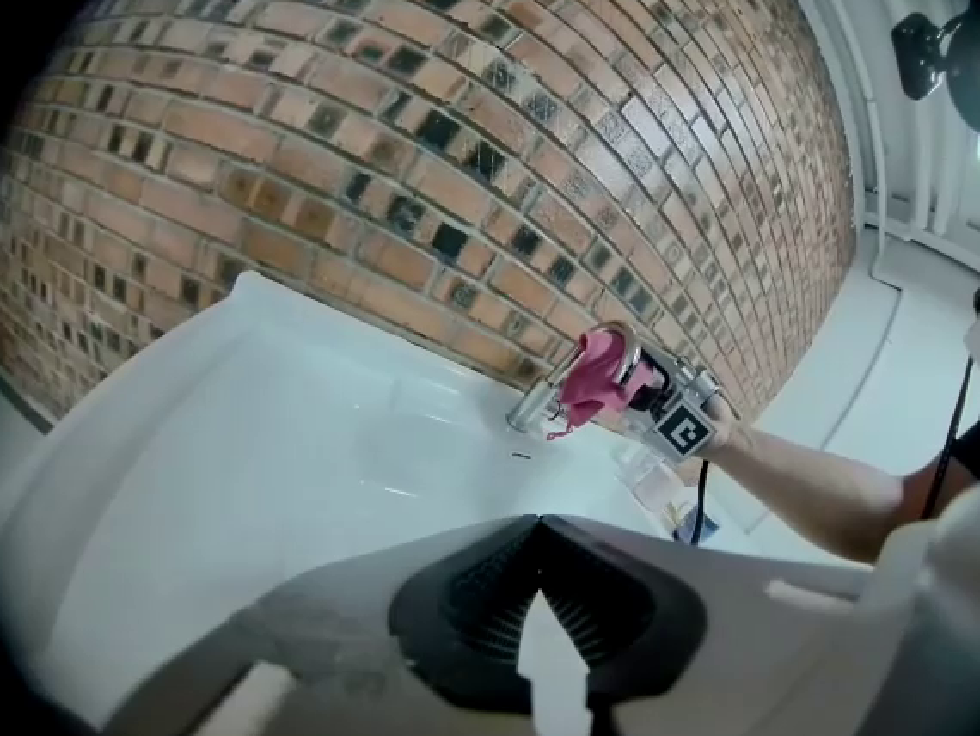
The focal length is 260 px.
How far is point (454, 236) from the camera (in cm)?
34.1
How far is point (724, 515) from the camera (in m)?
1.044
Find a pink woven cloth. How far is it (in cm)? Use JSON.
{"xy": [588, 391], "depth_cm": 31.8}
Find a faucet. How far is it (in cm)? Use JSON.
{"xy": [540, 403], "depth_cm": 45.9}
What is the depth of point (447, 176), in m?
0.293
